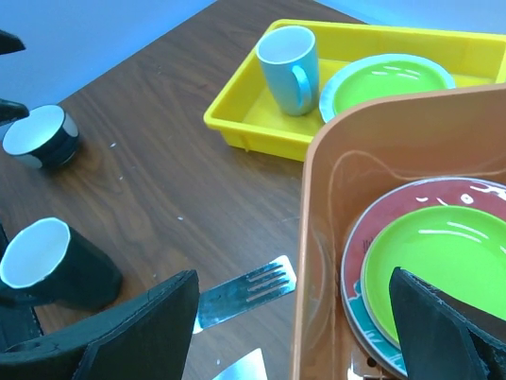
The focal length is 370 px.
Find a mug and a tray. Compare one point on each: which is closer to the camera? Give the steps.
Mug: at (285, 51), depth: about 52.2 cm
Tray: at (244, 112), depth: about 59.0 cm
Comparison: 52.2 < 59.0
Closer to the camera: mug
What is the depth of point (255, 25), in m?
0.735
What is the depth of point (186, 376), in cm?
40.7
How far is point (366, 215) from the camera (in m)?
0.386
